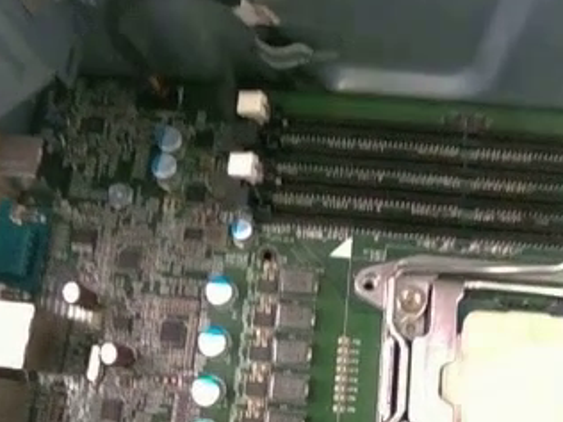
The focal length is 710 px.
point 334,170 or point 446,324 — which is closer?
point 446,324

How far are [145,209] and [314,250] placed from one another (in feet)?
0.182

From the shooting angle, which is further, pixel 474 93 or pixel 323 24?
pixel 474 93

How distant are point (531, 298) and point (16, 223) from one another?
0.158 metres

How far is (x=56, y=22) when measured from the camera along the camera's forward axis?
18.6cm

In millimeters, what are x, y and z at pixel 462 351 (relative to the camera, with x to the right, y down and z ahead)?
(52, 41, 203)

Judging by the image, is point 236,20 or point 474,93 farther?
point 474,93

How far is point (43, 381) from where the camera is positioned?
0.215 m

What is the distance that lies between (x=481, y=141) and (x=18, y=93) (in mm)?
139

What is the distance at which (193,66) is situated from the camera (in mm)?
230

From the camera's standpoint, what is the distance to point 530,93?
0.735 feet

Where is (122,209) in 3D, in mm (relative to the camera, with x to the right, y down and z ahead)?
(-50, -1, 228)

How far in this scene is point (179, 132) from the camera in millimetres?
228

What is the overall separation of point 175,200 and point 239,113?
0.115ft

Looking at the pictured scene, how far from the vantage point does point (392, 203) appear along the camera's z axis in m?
0.223

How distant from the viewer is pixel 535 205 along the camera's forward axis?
0.219 metres

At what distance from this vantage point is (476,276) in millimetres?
211

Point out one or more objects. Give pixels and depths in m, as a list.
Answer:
- cpu (524, 387): 0.198 m
